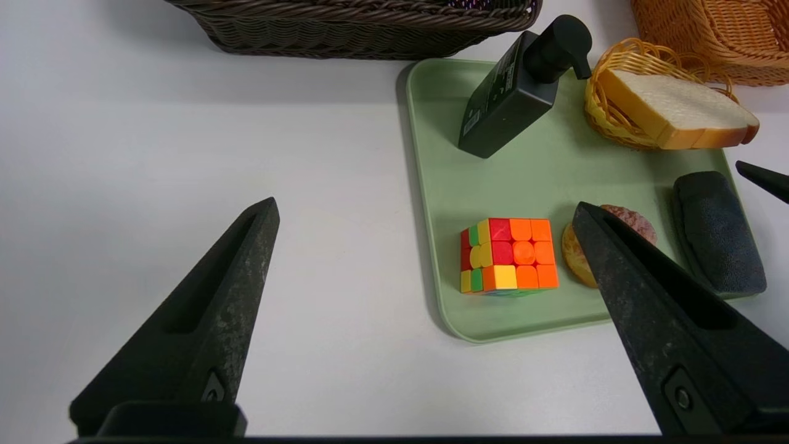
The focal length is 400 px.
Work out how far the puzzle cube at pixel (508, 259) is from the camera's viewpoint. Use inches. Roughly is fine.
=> 12 inches
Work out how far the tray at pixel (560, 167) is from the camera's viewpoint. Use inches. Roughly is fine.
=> 16 inches
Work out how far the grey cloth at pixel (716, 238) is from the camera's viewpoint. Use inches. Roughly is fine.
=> 15 inches
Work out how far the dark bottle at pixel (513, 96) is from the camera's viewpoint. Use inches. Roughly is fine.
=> 11 inches
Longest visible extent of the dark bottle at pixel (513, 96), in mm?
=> 133 millimetres
